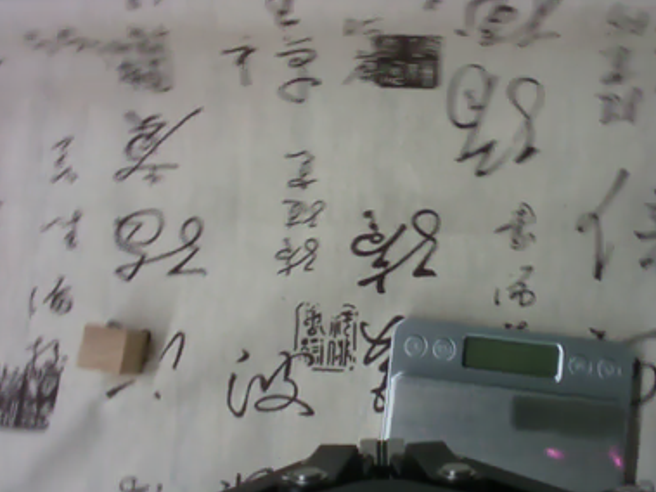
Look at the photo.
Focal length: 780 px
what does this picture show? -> a gripper's view of a small wooden-looking block and a silver digital scale on a calligraphy-covered surface.
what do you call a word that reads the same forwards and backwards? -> a palindrome
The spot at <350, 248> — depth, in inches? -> 14 in.
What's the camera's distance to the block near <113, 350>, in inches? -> 13 in.
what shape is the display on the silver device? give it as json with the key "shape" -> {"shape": "rectangle"}
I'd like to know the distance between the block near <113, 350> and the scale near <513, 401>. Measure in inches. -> 7 in.
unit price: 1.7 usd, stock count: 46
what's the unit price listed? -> 1.7 usd
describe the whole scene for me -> a surface covered in white cloth or paper with black east asian style calligraphy and seal-like marks is seen from above. a small light brown block sits on the left, and a silver digital scale with a greenish display is at the lower right. dark gripper fingers poke in at the bottom edge.
